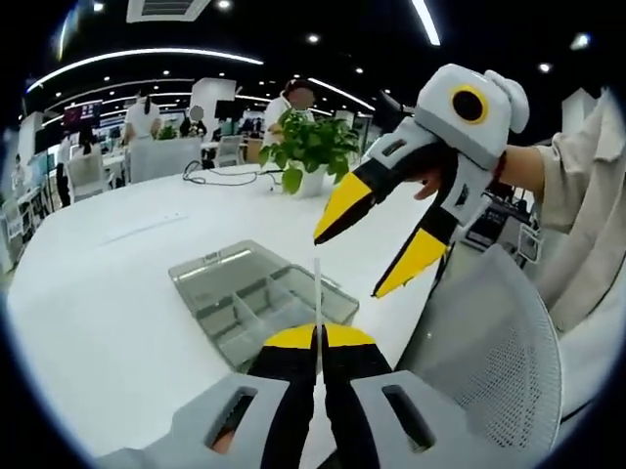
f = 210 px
please estimate depth for the spot at 345,160
Measure in m.
0.665 m
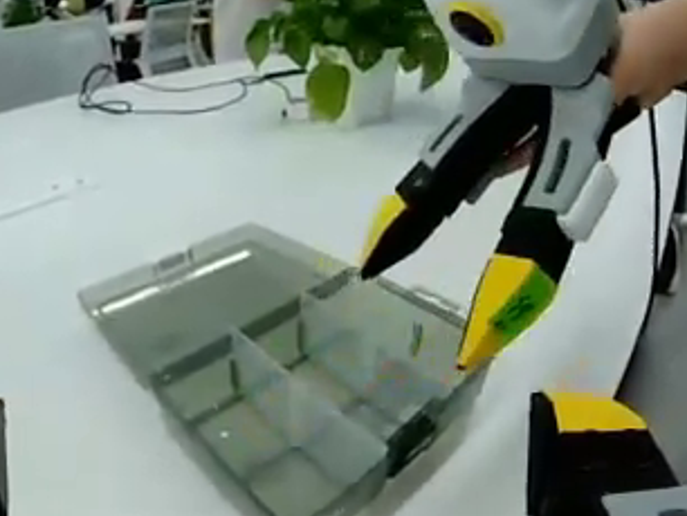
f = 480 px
please estimate depth for the spot at 609,333
Measure in m.
0.332 m
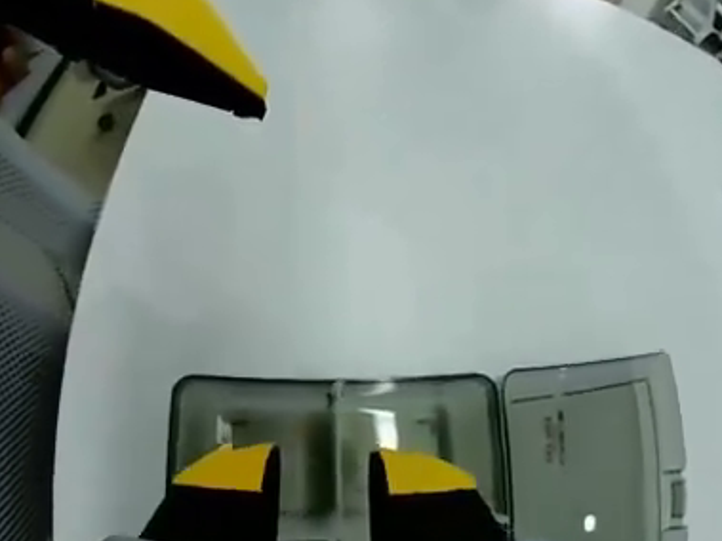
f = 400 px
please estimate depth for the spot at 90,524
Measure in m.
0.127 m
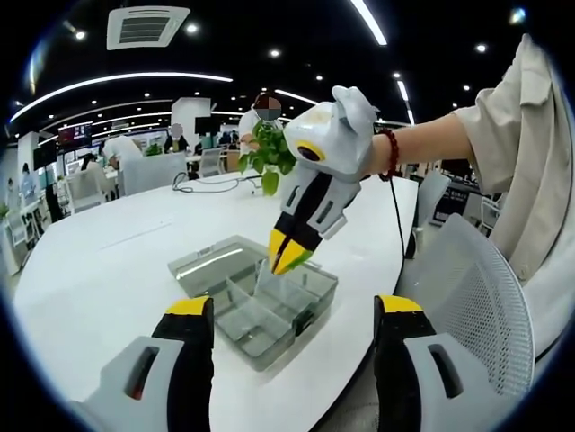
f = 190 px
please estimate depth for the spot at 305,219
Measure in m.
0.198 m
